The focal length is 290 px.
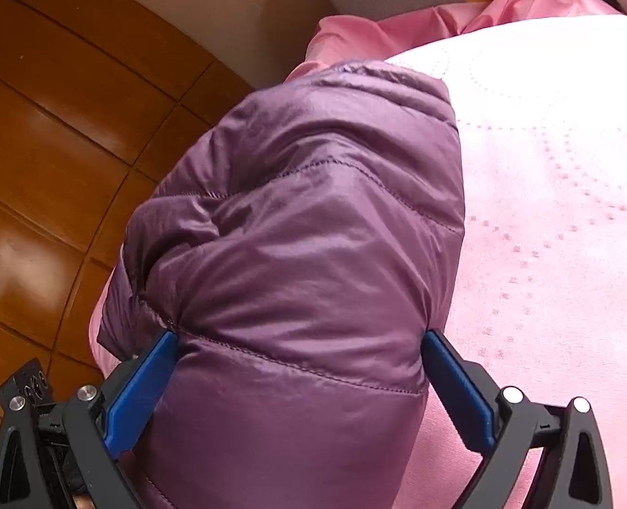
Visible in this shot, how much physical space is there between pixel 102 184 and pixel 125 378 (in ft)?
3.923

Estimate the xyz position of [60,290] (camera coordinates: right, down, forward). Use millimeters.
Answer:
(-990, 143, 826)

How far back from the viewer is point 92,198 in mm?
897

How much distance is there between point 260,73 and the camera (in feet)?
4.303

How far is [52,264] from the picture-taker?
79.6 centimetres

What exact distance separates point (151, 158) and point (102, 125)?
0.919ft

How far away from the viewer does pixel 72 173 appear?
2.682 feet

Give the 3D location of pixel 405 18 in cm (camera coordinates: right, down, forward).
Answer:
(25.7, -63.0, 56.5)

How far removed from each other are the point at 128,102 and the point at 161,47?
14.55 inches

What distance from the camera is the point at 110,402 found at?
0.062m

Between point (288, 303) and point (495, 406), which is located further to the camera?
point (288, 303)

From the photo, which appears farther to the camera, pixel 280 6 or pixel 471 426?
pixel 280 6

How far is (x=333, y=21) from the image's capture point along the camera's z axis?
24.25 inches

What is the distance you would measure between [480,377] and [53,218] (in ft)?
4.166

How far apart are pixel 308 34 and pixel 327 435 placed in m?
1.349

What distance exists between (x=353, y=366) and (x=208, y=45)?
5.468 ft

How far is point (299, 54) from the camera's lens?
1118 millimetres

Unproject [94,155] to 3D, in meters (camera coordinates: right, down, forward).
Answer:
(-0.874, -0.401, 0.879)

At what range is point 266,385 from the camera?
0.281 feet

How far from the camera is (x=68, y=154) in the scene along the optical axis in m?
0.793

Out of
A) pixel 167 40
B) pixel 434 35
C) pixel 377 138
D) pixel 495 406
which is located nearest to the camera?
pixel 495 406

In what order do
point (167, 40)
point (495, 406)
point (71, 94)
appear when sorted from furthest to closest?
point (167, 40) → point (71, 94) → point (495, 406)

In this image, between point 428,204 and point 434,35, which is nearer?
point 428,204
